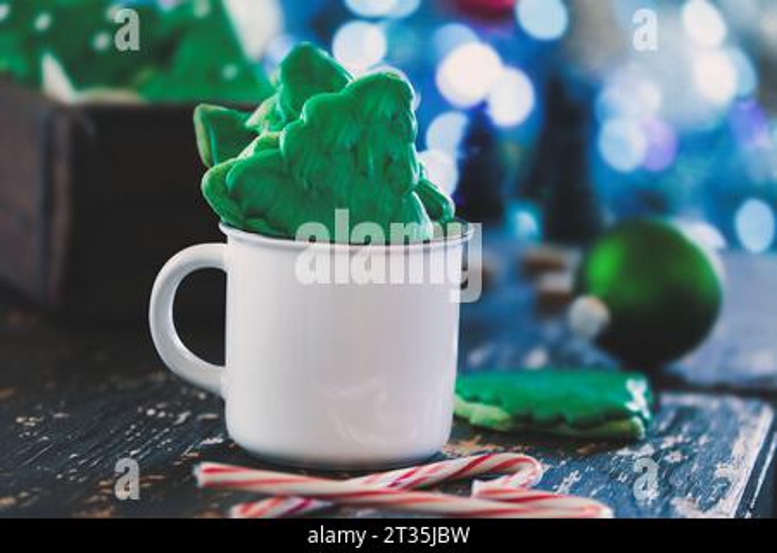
### What is the real-world size of the mug rim at its longest?
8.6 cm

### Which has the larger depth value, the green christmas ornament ball or the mug rim?
the green christmas ornament ball

### Depth of the candy cane located at (389, 495) from the viewer?
68.8 cm

